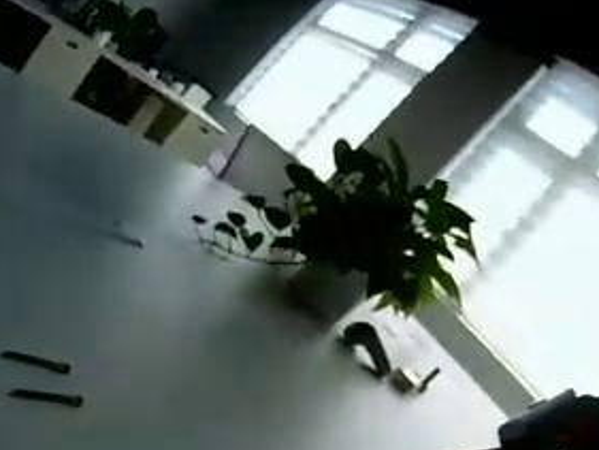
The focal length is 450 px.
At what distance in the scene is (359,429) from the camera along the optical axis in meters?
0.541

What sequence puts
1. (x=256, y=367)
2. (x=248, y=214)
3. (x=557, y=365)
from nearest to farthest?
(x=256, y=367), (x=248, y=214), (x=557, y=365)

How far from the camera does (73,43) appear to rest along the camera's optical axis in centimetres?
238.9

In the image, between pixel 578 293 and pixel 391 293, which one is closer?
pixel 391 293

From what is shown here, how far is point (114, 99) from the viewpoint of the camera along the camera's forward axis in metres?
3.893

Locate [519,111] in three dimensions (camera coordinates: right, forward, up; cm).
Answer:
(139.7, 266.3, 81.0)

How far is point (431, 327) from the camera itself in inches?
96.08

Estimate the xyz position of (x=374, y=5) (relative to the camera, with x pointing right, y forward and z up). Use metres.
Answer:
(0.642, 3.874, 2.114)

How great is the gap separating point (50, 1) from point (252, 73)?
97.08 inches

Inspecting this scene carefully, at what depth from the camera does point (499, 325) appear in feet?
7.485

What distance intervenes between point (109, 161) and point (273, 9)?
4.482m

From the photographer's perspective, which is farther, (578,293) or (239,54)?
(239,54)

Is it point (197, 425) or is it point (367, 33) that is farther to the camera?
point (367, 33)

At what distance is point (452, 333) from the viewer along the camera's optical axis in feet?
7.748

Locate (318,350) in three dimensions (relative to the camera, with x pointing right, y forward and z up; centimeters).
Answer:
(3.0, 69.6, -19.9)

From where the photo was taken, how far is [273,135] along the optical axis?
12.662 feet

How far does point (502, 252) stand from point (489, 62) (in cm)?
137.3

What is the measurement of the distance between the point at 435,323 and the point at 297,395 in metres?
2.113

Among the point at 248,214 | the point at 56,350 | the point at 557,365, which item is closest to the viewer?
the point at 56,350

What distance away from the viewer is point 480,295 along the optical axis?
2.402 m

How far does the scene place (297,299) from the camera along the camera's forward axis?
2.833 ft

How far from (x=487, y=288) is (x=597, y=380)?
823 millimetres

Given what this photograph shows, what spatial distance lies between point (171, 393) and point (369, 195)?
0.606m
